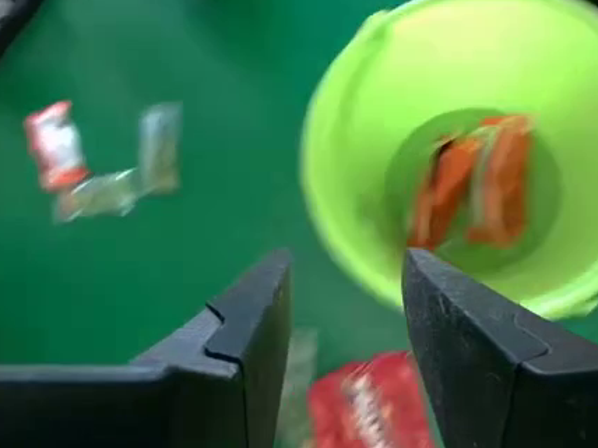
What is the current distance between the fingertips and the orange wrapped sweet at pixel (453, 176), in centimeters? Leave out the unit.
18.3
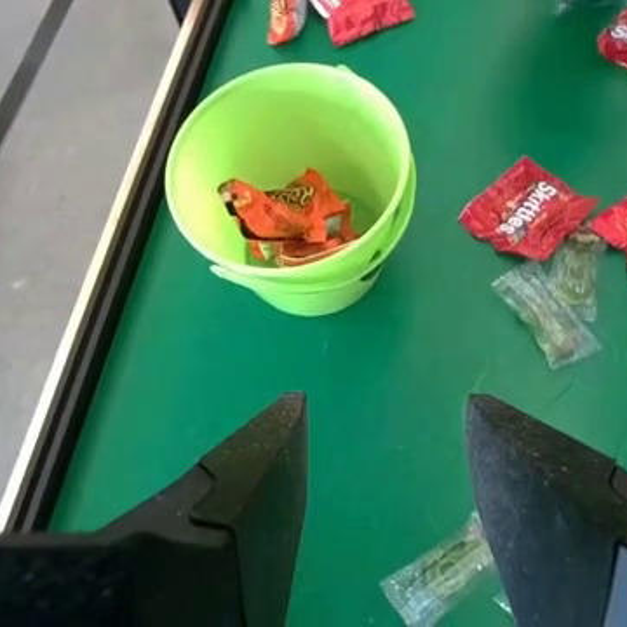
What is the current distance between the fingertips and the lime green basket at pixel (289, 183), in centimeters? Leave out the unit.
33.8
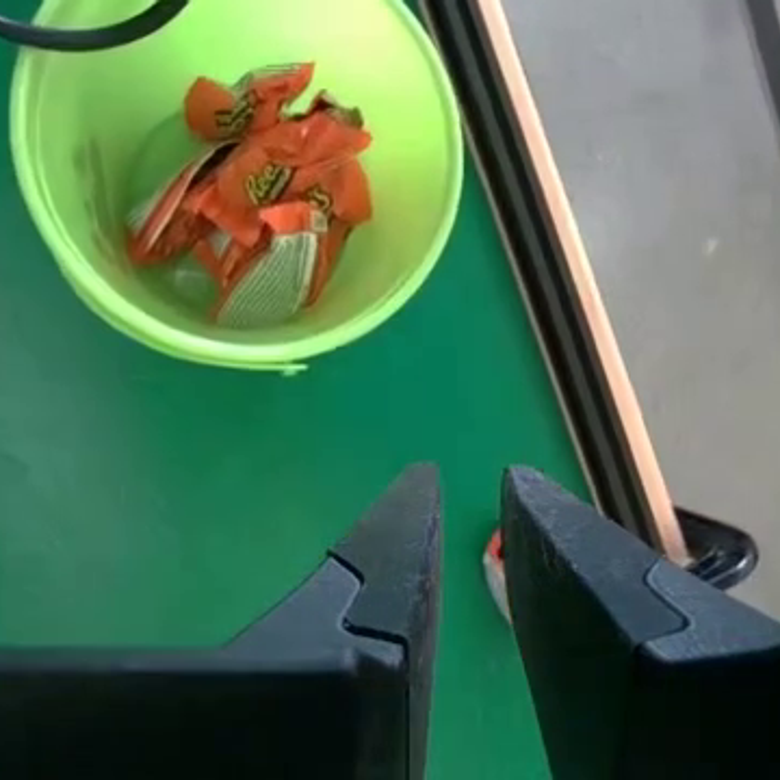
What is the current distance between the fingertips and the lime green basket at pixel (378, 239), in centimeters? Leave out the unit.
21.6
